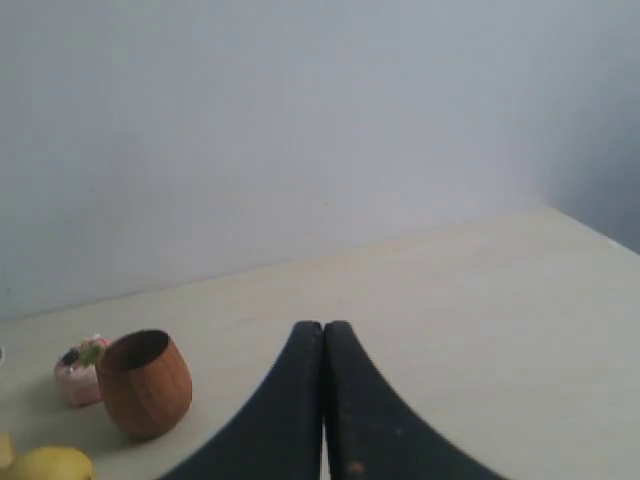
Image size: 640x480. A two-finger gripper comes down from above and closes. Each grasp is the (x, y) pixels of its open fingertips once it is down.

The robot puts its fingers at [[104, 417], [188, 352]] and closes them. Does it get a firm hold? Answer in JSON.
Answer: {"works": true}

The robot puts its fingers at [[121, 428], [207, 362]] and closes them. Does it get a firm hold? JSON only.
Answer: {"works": false, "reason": "slips"}

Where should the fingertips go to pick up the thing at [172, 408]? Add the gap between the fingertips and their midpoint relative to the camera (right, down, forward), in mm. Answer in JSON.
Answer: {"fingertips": [[91, 403], [193, 357]], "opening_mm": 90, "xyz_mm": [-155, 142, 442]}

